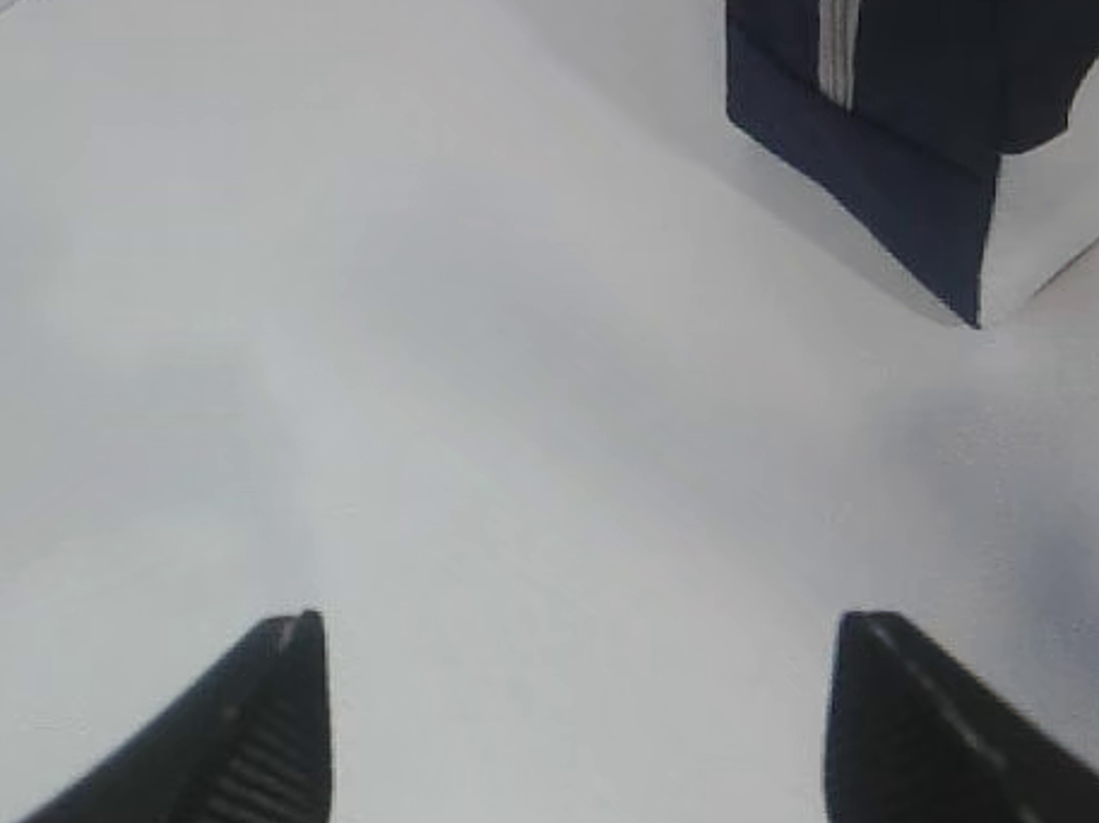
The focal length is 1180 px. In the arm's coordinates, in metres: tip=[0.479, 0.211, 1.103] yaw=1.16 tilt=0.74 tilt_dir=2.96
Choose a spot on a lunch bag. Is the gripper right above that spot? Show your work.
Lunch bag: at (915, 66)
Going straight down, the gripper lands at: (749, 799)
Error right in the image ≈ 0.063 m
Error up in the image ≈ 0.195 m
Image right, in the arm's axes = (cos(yaw), sin(yaw)) = (cos(1.16), sin(1.16)) = (0.399, 0.917)
Image up, in the arm's axes = (-sin(yaw), cos(yaw)) = (-0.917, 0.399)
Move = error right * image right + error up * image up = 0.063 * (0.399, 0.917) + 0.195 * (-0.917, 0.399) = (-0.154, 0.136) m
Goal = tip + move = (0.479, 0.211) + (-0.154, 0.136) = (0.325, 0.347) m
Length of the move = sqrt((-0.154)^2 + 0.136^2) = 0.205 m
Lined up (within 0.02 m)? 0.205 >= 0.02, so no
